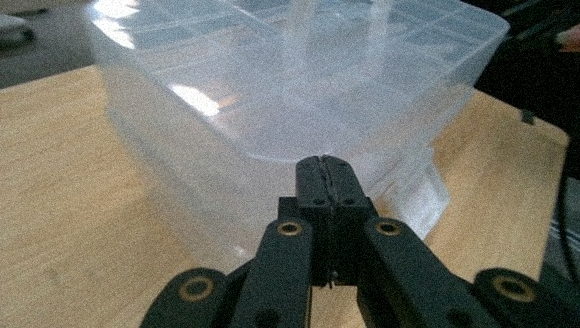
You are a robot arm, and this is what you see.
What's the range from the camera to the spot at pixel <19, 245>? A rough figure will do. roughly 24 centimetres
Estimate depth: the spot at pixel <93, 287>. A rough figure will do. roughly 23 centimetres
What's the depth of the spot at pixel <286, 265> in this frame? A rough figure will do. roughly 6 centimetres
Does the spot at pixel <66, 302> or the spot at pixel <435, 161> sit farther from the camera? the spot at pixel <435, 161>
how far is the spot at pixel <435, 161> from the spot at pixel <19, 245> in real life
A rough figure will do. roughly 45 centimetres
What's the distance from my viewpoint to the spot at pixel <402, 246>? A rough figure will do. roughly 7 centimetres
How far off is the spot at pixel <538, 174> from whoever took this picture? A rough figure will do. roughly 40 centimetres
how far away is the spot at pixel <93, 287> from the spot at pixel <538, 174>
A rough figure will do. roughly 53 centimetres
